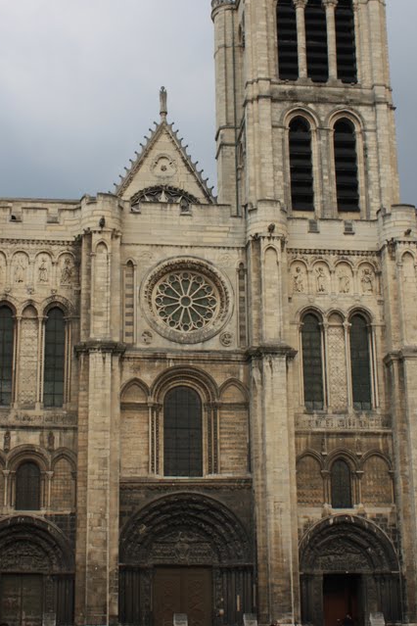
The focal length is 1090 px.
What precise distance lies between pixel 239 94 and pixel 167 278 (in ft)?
41.2

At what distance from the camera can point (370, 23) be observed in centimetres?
4446

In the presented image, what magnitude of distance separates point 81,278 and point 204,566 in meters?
10.5

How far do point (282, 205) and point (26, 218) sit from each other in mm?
9213

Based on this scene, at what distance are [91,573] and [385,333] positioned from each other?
13446 millimetres

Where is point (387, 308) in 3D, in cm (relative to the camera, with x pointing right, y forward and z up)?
(643, 3948, 18)

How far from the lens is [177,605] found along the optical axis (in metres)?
36.3

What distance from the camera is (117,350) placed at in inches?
1431

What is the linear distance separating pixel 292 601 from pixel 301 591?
69.7 inches

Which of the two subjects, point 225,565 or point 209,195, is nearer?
point 225,565

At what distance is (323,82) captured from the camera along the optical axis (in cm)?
4423

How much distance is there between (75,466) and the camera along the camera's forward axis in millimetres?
36170

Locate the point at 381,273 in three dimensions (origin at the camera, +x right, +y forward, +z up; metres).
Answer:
(6.33, 40.14, 1.44)

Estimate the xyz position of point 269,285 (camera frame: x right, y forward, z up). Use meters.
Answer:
(2.12, 37.91, 0.95)

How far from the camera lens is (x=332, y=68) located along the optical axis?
145ft

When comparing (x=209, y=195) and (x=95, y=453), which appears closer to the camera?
(x=95, y=453)

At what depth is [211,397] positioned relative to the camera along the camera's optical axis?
37771 mm

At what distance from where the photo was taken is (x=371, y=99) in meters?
43.8

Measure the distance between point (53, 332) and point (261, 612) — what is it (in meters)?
11.6

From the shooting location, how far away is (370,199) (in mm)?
42392

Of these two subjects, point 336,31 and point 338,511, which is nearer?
point 338,511
